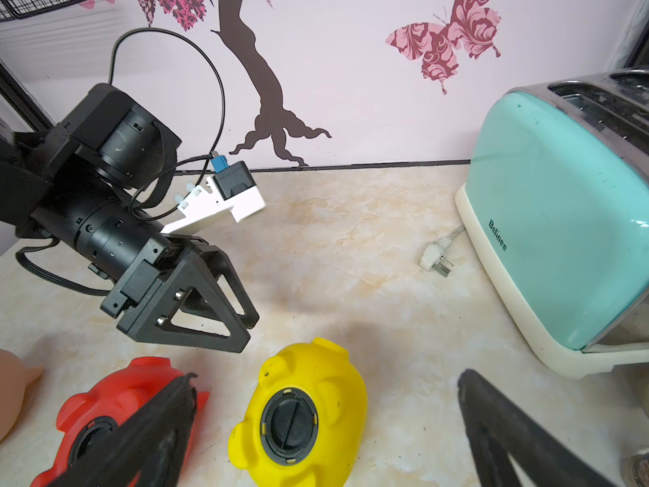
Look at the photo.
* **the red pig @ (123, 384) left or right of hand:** left
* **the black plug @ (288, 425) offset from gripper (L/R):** left 30mm
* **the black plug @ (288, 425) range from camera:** 210mm
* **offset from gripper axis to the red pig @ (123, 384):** left 187mm / down 139mm
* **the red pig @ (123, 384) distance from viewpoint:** 250mm
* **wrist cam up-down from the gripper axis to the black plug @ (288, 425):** down 129mm
